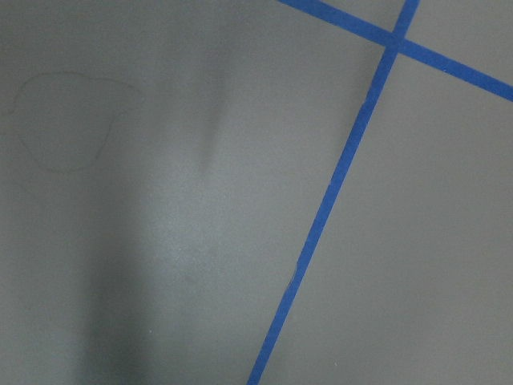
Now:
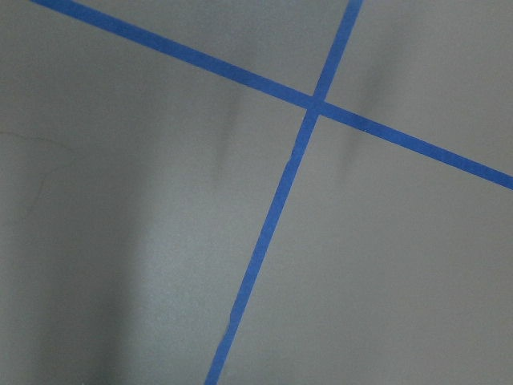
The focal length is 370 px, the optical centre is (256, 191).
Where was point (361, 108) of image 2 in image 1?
[441, 46]
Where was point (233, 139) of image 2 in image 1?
[308, 79]
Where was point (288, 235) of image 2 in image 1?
[359, 182]
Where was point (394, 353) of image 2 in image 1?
[454, 299]
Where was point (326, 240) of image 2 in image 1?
[396, 187]
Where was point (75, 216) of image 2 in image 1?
[143, 162]
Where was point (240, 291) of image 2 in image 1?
[307, 239]
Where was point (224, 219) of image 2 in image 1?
[294, 165]
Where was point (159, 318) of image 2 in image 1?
[226, 265]
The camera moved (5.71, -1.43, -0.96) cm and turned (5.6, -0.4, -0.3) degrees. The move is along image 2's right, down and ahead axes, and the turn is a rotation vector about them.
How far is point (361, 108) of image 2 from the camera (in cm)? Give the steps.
Same point in image 1: (441, 46)
Lens distortion: small
With the camera's turn undone = (441, 46) rotated by (-5.6, 0.4, 0.3) degrees = (439, 87)
Disparity in x = 439 - 361 = 78 px
Pixels from centre = 439 - 256 = 183 px
Depth = (focal length * move right - pixels from centre * move ahead) / disparity = (370 * 5.71 - 183 * (-0.96)) / 78 = (2112.7 - (-175.68)) / 78 = 2288.38 / 78 = 29.3 cm
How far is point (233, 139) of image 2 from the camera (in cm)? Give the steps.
Same point in image 1: (308, 79)
Lens distortion: small
With the camera's turn undone = (308, 79) rotated by (-5.6, 0.4, 0.3) degrees = (310, 118)
Disparity in x = 310 - 233 = 77 px
Pixels from centre = 310 - 256 = 54 px
Depth = (focal length * move right - pixels from centre * move ahead) / disparity = (370 * 5.71 - 54 * (-0.96)) / 77 = (2112.7 - (-51.84)) / 77 = 2164.54 / 77 = 28.1 cm
